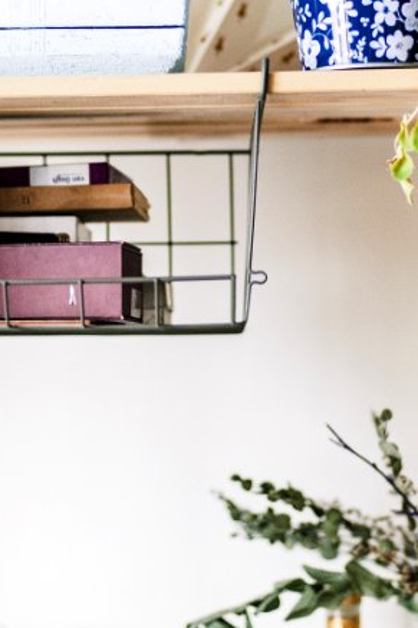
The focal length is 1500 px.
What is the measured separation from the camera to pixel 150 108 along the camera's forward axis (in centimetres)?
124

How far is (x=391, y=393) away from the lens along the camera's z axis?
149 centimetres

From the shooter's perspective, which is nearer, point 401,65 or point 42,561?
point 401,65

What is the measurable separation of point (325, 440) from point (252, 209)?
355mm

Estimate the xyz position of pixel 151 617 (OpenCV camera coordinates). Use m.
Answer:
(-0.06, 0.30, 1.50)

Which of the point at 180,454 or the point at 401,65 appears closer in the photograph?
the point at 401,65

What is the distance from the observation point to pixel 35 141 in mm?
1480

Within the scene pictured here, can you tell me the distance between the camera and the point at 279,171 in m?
1.48

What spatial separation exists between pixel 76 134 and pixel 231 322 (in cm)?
26

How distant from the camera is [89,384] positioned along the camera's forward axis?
1.50 meters

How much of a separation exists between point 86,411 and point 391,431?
0.99ft

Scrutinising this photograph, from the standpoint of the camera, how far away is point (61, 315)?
122 cm

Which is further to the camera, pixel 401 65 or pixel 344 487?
pixel 344 487

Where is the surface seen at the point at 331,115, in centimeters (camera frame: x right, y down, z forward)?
(11, -18, 138)

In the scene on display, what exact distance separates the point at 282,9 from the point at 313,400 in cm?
39

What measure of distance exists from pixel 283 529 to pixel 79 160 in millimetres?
414

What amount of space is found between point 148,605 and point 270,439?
0.20 meters

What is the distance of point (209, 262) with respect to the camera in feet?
4.86

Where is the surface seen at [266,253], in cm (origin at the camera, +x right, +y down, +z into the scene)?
(6, -6, 148)

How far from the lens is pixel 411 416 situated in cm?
149

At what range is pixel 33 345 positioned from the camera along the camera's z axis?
4.91ft
